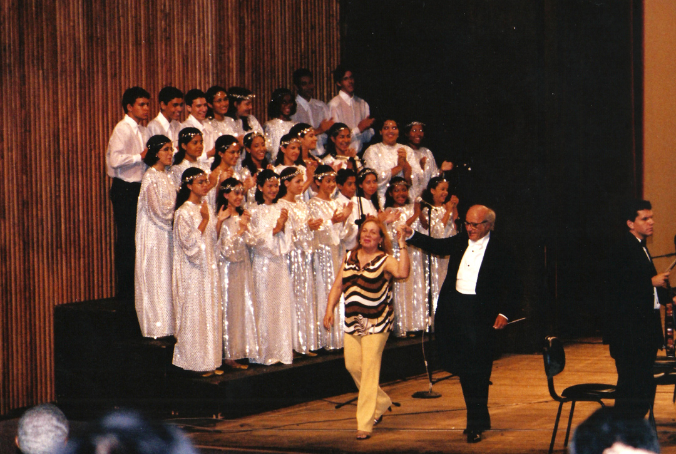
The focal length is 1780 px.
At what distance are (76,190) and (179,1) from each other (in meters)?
2.81

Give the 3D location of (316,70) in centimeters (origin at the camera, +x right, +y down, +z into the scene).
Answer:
(-26, -185, 2098)

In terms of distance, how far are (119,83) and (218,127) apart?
1.07 metres

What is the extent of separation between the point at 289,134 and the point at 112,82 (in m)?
1.78

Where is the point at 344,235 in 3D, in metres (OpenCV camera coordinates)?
(0.06, 0.07, 15.66)

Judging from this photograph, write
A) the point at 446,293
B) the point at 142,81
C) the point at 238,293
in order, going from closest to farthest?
the point at 446,293
the point at 238,293
the point at 142,81

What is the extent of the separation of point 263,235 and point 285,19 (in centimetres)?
622

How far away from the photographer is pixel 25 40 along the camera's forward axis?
49.5 feet

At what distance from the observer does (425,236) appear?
1321 centimetres

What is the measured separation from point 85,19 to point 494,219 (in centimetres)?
547

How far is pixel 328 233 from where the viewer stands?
50.5ft

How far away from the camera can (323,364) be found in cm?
1482

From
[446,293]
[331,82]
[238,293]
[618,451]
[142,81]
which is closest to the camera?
[618,451]

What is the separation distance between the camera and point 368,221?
12.3 m

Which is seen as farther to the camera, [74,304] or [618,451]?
[74,304]

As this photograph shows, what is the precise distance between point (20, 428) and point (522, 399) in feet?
31.3

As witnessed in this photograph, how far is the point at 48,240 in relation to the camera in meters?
15.4

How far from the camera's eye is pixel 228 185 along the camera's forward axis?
46.0ft

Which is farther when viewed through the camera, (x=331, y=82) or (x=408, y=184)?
(x=331, y=82)

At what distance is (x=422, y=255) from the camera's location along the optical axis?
17422mm

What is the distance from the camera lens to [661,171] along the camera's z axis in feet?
68.4

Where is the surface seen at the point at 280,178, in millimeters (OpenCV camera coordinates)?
(-492, -415, 15094)

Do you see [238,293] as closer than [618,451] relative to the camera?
No
